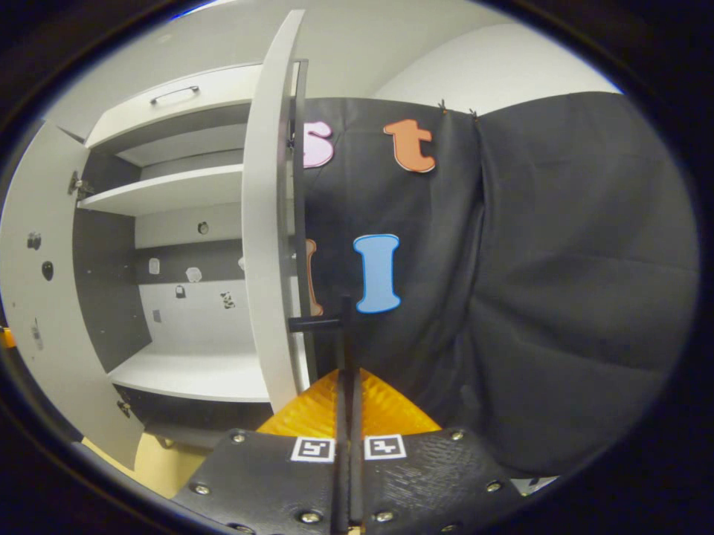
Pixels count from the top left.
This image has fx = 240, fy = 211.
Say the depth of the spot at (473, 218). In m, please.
0.777
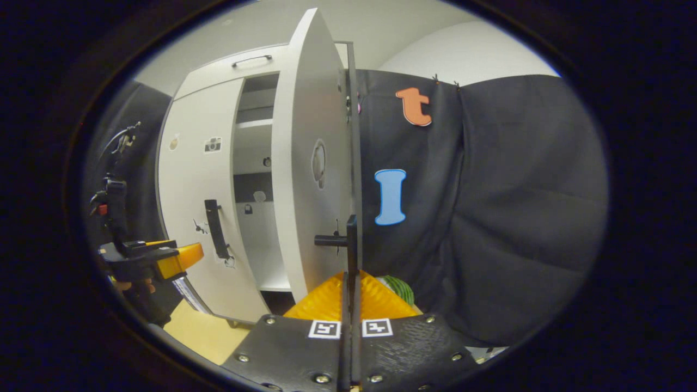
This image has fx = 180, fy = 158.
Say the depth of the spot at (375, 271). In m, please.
0.927
